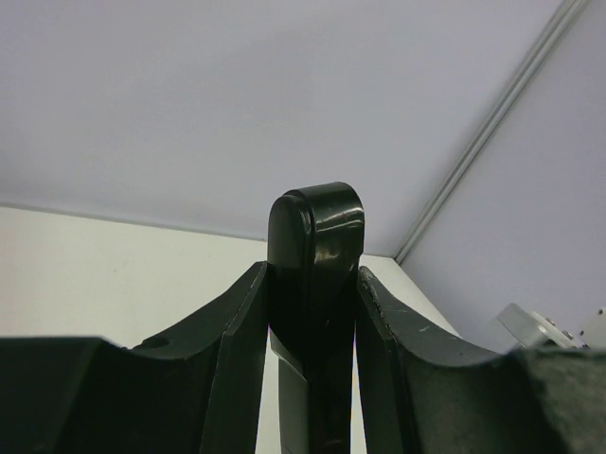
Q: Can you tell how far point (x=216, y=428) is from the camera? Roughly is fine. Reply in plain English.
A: Depth: 7 centimetres.
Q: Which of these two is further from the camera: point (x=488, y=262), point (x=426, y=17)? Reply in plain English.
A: Point (x=488, y=262) is further away.
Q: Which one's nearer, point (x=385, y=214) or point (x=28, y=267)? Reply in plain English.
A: Point (x=28, y=267) is in front.
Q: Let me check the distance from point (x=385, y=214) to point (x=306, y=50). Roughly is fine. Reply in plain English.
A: Around 47 centimetres, point to point.
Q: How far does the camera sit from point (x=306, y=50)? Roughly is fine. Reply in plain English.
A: Roughly 62 centimetres from the viewpoint.
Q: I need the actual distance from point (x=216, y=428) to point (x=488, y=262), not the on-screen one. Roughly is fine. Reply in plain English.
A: The distance is about 90 centimetres.
